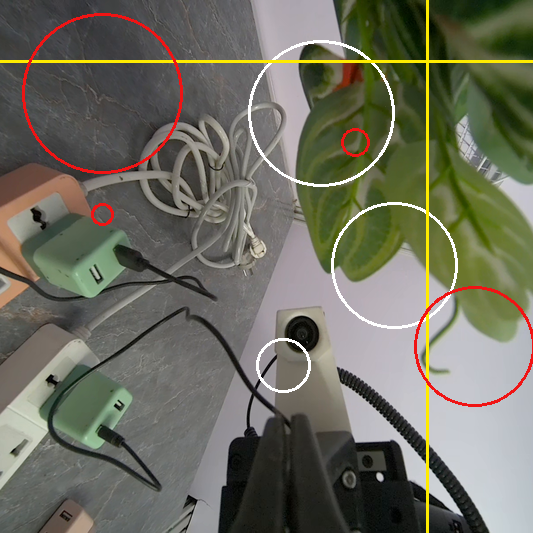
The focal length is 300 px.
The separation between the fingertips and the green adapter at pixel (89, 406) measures 190mm.
